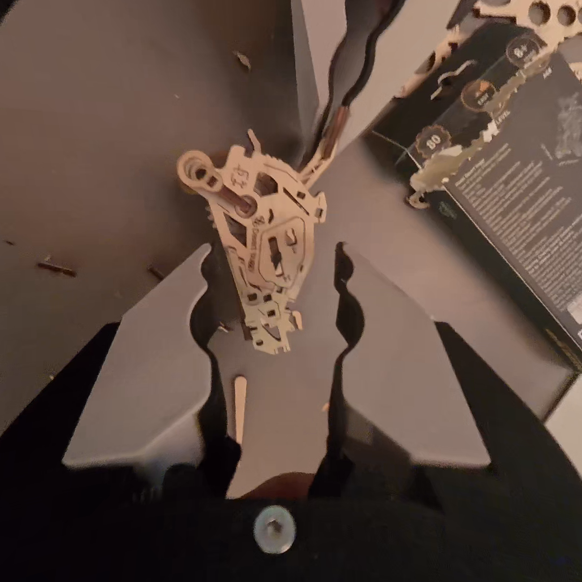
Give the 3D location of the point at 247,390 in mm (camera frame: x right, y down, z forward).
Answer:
(-26, 58, 214)

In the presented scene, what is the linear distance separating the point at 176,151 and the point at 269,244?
0.280 feet

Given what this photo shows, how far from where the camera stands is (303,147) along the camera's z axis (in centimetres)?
20.5

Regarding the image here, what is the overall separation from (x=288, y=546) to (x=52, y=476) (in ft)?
0.131

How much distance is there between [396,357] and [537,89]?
19.4 centimetres

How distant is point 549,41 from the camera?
0.709 feet

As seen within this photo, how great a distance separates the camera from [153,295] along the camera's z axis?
0.100m

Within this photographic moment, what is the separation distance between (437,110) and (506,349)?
0.152 m

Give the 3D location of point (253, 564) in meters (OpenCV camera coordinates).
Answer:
(-0.005, 0.035, 0.047)

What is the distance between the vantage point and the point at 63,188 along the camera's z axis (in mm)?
188

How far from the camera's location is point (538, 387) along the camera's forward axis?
242mm

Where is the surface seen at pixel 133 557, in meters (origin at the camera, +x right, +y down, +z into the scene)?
(-0.020, 0.034, 0.047)

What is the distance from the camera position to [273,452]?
220 mm

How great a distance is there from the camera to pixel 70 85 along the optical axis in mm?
183

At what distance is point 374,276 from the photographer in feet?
0.369

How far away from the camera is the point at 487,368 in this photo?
8.2 centimetres

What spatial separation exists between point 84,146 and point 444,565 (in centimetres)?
22.2

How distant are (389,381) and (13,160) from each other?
21.6 centimetres
